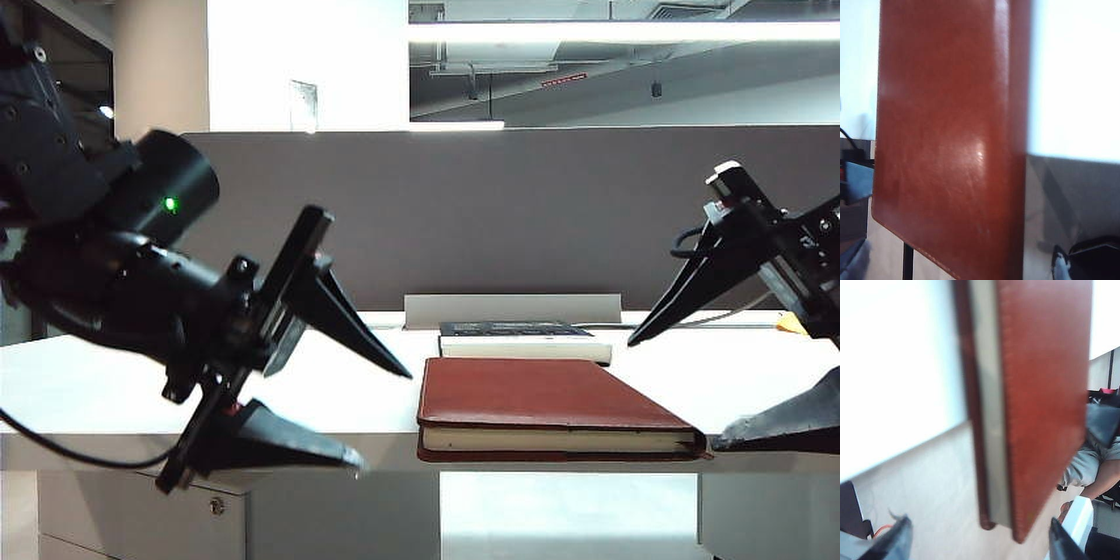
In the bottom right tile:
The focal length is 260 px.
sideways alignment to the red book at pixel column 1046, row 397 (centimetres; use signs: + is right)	+3.0
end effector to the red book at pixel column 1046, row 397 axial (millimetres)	57
